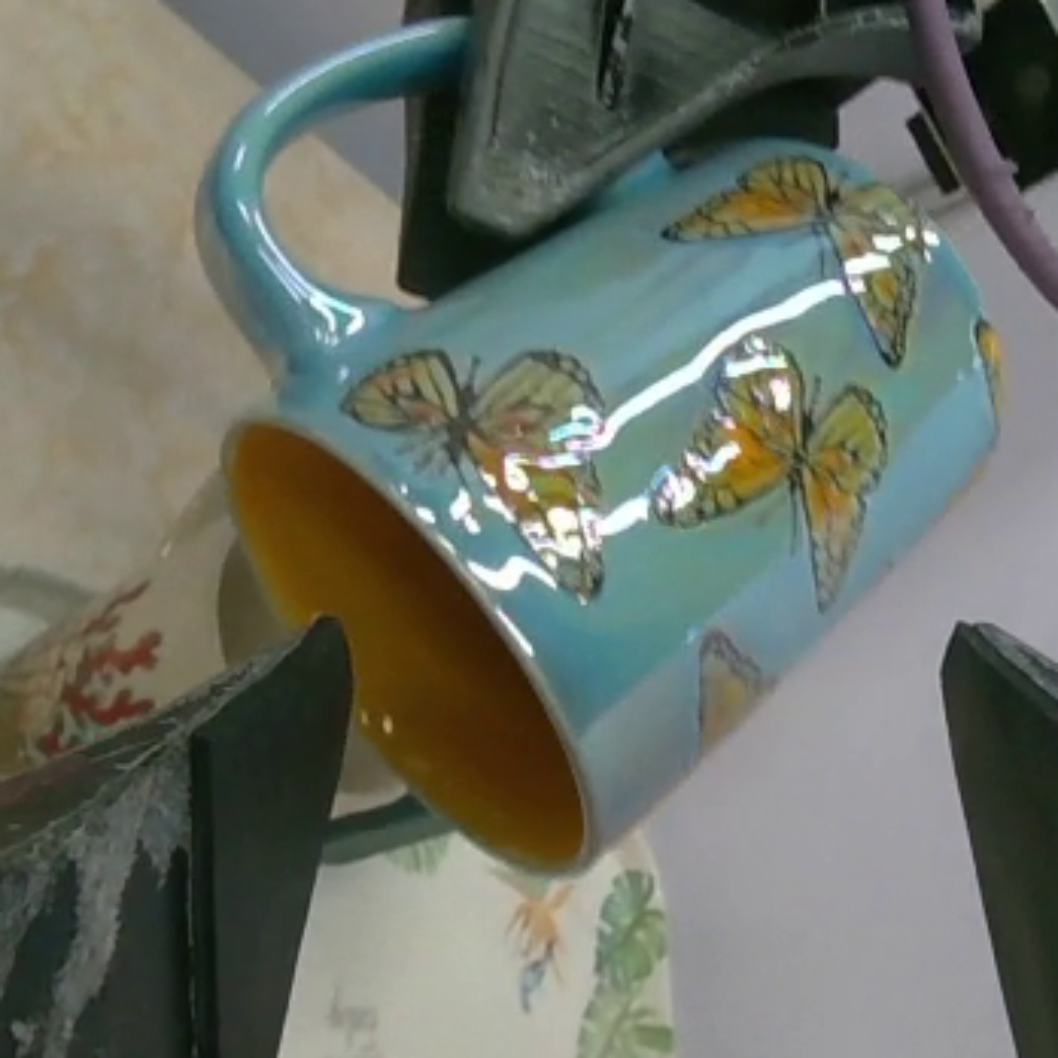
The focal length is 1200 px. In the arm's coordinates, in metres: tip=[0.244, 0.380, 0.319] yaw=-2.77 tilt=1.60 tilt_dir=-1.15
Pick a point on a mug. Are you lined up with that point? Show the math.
Mug: at (579, 490)
Where the gripper would land if lowered vertically: (594, 678)
Offset right in the picture ≈ -0.012 m
Offset up in the picture ≈ 0.022 m
Picture right, in the arm's axes = (cos(yaw), sin(yaw)) = (cos(-2.77), sin(-2.77)) = (-0.932, -0.363)
Picture up, in the arm's axes = (-sin(yaw), cos(yaw)) = (0.363, -0.932)
Move = offset right × picture right + offset up × picture up = -0.012 × (-0.932, -0.363) + 0.022 × (0.363, -0.932) = (0.019, -0.016) m
New position = tip + move = (0.244, 0.380) + (0.019, -0.016) = (0.263, 0.364) m
Length of the move = √(0.019² + (-0.016)²) = 0.025 m
Lined up (within 0.02 m)? 0.025 ≥ 0.02, so no
